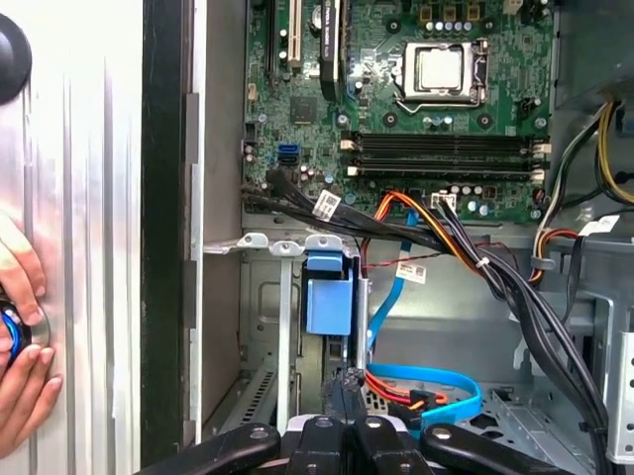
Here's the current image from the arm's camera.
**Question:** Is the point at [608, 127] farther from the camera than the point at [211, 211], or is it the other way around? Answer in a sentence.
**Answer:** Ranking the point at [608, 127] and the point at [211, 211] by depth, the farther comes out as the point at [608, 127].

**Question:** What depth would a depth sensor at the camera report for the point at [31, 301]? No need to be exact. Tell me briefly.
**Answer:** The scene depth at the point at [31, 301] is 346mm.

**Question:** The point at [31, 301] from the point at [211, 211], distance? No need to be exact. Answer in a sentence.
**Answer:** A straight line from the point at [31, 301] to the point at [211, 211] would be 217mm long.

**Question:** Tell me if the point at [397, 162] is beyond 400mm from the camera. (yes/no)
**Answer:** No.

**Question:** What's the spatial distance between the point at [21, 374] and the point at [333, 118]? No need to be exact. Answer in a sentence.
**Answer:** Measured in 3D, the distance from the point at [21, 374] to the point at [333, 118] is 351mm.

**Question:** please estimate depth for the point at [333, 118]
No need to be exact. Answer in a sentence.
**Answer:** The distance between the lens and the point at [333, 118] is 321mm.

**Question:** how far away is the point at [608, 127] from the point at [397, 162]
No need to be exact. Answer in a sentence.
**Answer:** The vector from the point at [397, 162] to the point at [608, 127] has a length of 174mm.

